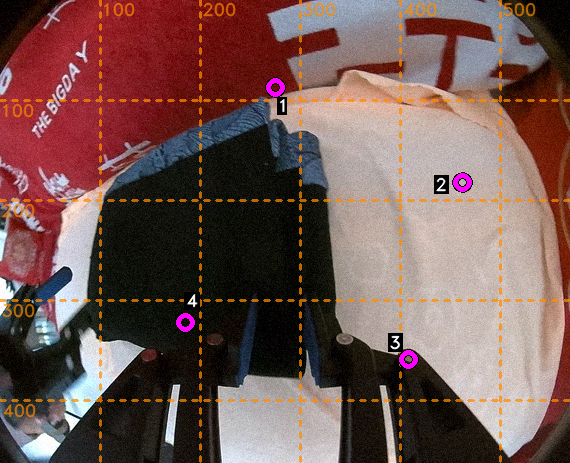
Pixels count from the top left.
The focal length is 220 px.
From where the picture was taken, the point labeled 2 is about 5 inches away.
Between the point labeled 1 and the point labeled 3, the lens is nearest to the point labeled 3.
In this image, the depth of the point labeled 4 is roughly 6 inches.
